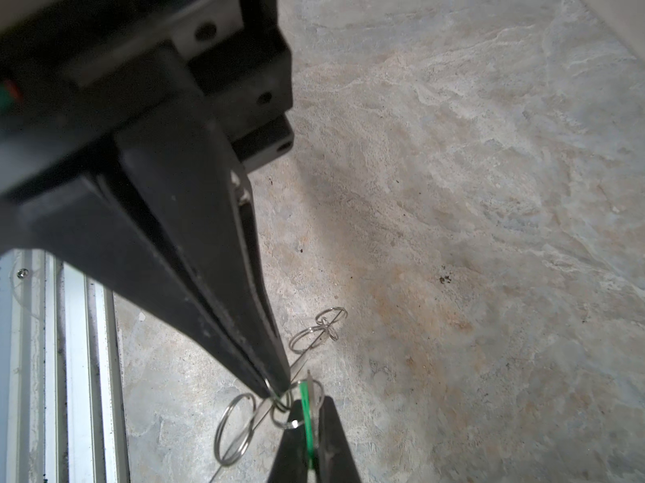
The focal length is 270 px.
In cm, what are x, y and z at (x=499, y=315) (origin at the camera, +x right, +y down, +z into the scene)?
(17.1, 6.8, 27.0)

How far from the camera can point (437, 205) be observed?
1.028ft

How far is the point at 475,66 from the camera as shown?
15.62 inches

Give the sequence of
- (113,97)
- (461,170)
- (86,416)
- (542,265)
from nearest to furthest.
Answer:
1. (113,97)
2. (86,416)
3. (542,265)
4. (461,170)

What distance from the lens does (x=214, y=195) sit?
0.203 ft

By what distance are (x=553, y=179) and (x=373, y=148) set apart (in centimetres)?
20.5

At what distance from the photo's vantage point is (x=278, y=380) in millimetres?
82

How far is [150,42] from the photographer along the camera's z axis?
6.1 cm

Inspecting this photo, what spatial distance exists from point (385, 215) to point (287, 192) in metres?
0.113

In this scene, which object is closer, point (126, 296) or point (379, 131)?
point (126, 296)

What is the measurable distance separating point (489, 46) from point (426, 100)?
135 mm

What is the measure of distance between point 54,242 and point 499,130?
425 mm

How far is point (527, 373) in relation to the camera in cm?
25.2

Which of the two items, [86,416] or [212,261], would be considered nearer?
[212,261]

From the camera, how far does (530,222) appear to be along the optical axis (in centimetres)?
31.0

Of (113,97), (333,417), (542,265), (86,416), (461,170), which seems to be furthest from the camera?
(461,170)

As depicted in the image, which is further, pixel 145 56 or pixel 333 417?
pixel 333 417

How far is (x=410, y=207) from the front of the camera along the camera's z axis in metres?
0.312

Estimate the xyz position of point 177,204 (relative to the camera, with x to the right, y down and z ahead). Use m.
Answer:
(-0.033, -0.008, 0.059)

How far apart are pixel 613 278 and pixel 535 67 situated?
273 millimetres

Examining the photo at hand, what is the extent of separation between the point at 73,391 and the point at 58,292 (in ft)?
0.322

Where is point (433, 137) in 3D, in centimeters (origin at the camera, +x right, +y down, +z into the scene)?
(13.4, -11.8, 35.0)

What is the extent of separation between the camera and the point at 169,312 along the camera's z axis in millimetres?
67
